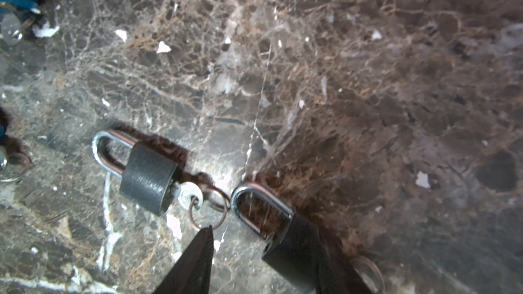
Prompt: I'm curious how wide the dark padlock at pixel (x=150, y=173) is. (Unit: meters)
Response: 0.030

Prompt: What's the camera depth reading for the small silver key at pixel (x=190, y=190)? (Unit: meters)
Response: 0.113

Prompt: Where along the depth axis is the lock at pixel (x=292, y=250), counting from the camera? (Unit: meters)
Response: 0.098

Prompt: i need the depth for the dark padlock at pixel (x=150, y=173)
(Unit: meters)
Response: 0.112

